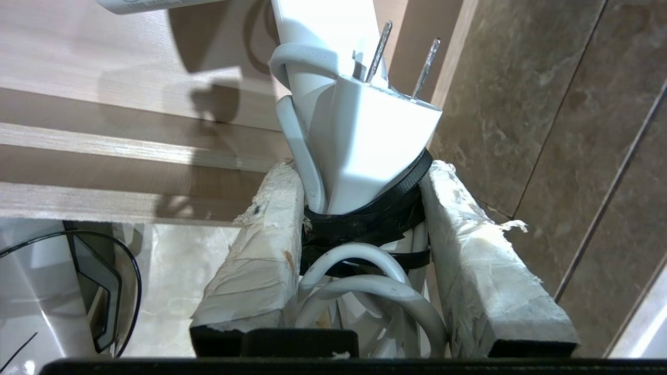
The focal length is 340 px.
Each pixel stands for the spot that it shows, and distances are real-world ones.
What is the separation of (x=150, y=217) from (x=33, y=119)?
0.531ft

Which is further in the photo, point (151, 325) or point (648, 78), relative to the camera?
point (151, 325)

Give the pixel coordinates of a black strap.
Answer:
(375,219)

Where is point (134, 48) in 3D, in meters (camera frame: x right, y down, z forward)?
(-0.210, -0.146, 0.343)

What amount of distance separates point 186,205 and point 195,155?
72 mm

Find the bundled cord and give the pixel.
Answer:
[365,282]

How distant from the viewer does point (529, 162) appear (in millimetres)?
377

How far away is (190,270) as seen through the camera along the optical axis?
0.753 meters

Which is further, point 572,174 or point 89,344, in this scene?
point 89,344

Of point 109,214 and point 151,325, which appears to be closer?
point 109,214

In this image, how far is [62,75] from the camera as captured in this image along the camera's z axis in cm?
33.1

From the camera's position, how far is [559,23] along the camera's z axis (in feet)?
1.154

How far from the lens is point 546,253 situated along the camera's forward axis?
35.2cm

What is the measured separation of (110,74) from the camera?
13.55 inches

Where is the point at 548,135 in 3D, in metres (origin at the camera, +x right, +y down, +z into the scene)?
(0.229, -0.058, 0.358)

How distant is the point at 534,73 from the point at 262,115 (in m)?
0.322

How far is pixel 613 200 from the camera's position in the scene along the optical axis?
0.296 meters

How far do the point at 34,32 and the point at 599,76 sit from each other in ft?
1.758

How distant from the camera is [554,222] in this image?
34.6 centimetres
